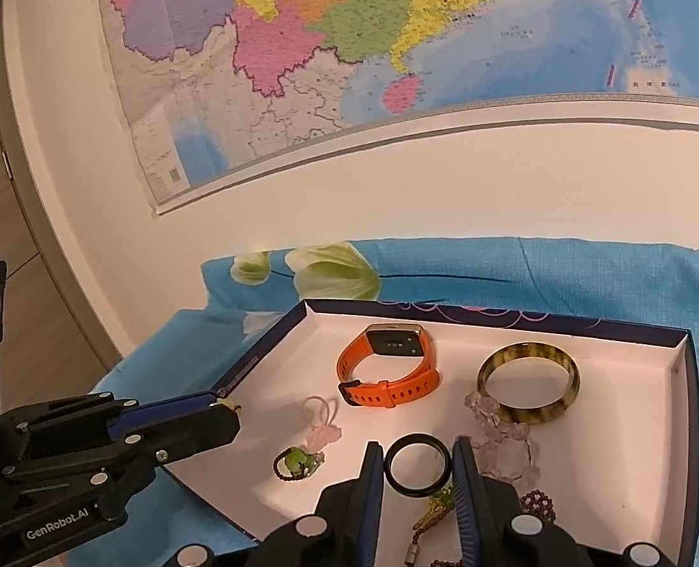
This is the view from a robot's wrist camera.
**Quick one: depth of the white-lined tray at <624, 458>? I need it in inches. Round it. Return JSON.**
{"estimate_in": 5}

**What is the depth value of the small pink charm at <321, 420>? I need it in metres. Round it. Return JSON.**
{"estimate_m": 0.24}

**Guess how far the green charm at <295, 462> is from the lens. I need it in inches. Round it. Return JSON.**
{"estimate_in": 8}

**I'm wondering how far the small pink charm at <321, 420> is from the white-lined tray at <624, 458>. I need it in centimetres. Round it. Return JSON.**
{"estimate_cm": 18}

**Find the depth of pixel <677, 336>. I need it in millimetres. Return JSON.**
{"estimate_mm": 161}

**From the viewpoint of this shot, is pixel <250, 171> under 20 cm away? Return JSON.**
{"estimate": false}

